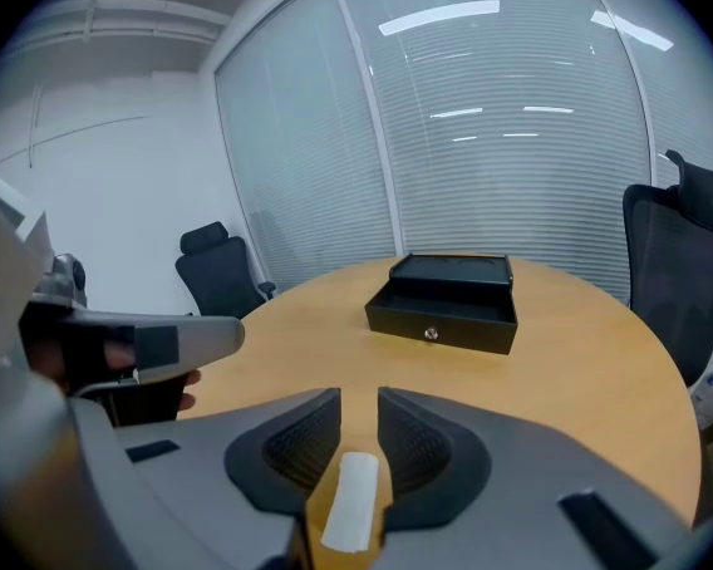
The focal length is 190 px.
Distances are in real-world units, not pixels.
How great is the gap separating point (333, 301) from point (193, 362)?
1.373 feet

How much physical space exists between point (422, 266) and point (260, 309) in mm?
484

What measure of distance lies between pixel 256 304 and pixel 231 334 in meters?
1.387

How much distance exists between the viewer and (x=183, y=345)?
0.247ft

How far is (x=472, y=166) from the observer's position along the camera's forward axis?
552 millimetres

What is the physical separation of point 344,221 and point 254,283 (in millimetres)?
923

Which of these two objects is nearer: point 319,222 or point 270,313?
point 270,313

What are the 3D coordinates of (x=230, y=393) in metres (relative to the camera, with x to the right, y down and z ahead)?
(-0.215, 0.181, 0.257)

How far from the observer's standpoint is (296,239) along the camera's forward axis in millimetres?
1082

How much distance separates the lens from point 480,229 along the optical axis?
62.8 centimetres

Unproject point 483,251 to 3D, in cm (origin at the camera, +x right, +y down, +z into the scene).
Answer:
(49.1, -13.5, 65.2)

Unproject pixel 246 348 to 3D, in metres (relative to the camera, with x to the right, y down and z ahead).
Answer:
(-0.244, 0.138, 0.372)

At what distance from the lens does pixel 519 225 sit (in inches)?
21.67

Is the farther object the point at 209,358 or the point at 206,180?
the point at 206,180

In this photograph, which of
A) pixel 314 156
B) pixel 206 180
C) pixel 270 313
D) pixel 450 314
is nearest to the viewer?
pixel 450 314

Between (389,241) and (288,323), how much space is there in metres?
0.568

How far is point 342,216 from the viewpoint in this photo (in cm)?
88.0

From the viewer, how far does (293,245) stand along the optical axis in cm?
111.8

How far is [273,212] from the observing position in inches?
42.76

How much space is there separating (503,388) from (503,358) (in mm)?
53

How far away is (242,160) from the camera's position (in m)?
1.028

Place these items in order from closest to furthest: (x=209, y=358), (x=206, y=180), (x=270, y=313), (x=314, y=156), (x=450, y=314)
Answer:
(x=209, y=358) → (x=450, y=314) → (x=270, y=313) → (x=314, y=156) → (x=206, y=180)
